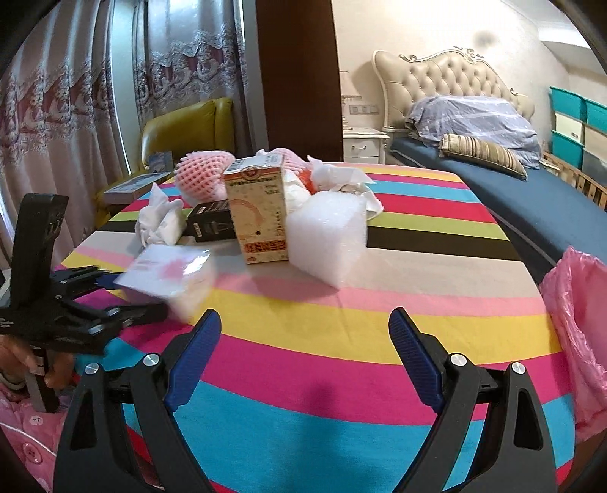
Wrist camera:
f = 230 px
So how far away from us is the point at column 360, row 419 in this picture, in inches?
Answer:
4.3 in
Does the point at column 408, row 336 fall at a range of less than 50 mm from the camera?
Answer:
no
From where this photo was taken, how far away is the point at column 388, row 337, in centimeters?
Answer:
15.6 cm
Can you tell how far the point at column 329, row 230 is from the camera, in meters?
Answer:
0.174 m
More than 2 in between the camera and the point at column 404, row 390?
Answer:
yes
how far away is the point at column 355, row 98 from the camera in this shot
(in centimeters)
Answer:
164.2 cm
